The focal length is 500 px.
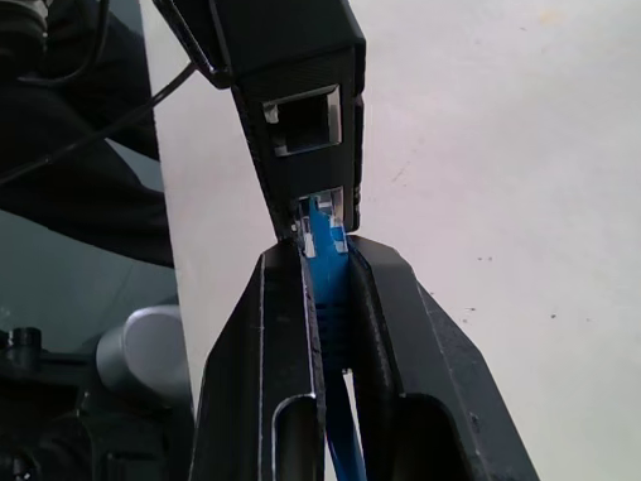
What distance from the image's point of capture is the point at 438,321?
72 mm

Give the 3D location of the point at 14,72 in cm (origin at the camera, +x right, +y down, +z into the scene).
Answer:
(-15.2, -8.4, 23.3)

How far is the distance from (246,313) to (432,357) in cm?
2.6

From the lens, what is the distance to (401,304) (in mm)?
73

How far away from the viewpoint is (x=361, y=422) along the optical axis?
0.244 ft

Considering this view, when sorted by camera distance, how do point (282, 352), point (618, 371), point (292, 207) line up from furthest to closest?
point (618, 371)
point (292, 207)
point (282, 352)

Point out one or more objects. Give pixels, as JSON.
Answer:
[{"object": "blue Ethernet cable", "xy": [327, 279]}]

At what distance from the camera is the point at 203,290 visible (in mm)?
265

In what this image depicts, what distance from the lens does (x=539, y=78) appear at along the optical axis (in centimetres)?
24.7

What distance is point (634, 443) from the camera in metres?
0.18

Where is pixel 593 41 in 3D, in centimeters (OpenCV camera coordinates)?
(13.0, -9.6, 24.4)

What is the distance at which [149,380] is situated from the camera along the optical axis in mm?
432

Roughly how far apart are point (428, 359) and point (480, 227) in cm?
17.7

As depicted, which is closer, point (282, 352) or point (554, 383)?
point (282, 352)

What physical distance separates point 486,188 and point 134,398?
359 mm

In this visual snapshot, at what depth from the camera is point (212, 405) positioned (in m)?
0.06

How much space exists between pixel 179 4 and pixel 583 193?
187mm

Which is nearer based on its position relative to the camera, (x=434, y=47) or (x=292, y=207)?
(x=292, y=207)
